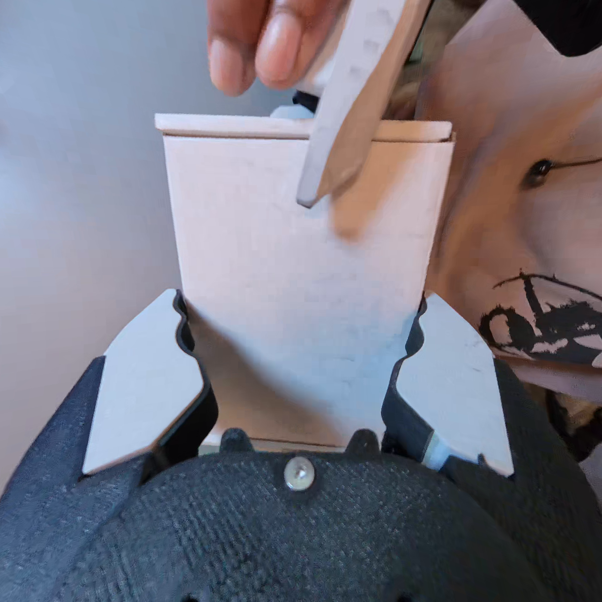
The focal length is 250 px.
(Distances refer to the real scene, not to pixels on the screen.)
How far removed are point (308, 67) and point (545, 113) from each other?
247 millimetres

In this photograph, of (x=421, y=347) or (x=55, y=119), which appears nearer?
(x=421, y=347)

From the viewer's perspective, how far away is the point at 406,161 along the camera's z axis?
87 millimetres

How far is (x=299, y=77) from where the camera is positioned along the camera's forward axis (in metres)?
0.08

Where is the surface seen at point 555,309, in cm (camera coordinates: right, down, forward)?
(24.2, 0.8, 24.0)

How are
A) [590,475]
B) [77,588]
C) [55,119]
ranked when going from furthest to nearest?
[590,475]
[55,119]
[77,588]

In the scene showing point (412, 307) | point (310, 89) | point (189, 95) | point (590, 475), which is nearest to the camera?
point (310, 89)

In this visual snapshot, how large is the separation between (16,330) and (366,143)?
0.25m

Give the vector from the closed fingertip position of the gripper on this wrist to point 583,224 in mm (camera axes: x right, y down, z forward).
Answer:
(232, -54, 62)

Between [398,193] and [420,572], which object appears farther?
[398,193]

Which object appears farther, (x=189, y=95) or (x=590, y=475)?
(x=590, y=475)

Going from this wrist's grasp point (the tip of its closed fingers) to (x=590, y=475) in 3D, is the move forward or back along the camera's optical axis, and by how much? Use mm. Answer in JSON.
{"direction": "forward", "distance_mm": 188}

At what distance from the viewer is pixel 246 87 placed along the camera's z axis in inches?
3.61

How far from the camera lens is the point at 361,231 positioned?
9.7 cm

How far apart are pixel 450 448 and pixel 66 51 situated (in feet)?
1.00

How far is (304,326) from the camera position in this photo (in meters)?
0.11

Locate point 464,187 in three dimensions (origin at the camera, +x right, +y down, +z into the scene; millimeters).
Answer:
(168, -117, 259)

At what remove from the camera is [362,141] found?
0.254 feet

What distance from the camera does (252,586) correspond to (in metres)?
0.04

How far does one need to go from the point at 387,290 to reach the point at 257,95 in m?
0.23

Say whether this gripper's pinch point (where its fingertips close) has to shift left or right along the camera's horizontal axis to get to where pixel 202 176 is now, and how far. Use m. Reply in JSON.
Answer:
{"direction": "left", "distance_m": 0.036}

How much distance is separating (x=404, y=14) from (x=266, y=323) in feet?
0.35

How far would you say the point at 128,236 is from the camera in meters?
0.20

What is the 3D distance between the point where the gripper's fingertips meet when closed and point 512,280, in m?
0.24

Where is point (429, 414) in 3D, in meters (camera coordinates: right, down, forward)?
(0.033, 0.029, 0.065)

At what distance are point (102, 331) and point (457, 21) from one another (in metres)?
0.40

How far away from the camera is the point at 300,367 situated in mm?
122
